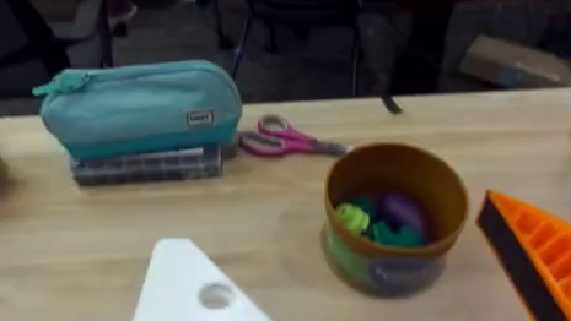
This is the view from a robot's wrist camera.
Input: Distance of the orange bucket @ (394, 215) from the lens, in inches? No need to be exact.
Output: 20 in.
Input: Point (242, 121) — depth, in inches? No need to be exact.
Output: 28 in.
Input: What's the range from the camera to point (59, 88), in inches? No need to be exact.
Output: 23 in.
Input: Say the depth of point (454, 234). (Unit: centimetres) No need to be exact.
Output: 41 cm.
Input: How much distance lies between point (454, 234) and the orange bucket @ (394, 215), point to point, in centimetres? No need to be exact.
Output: 10 cm.
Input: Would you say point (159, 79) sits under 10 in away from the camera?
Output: No.
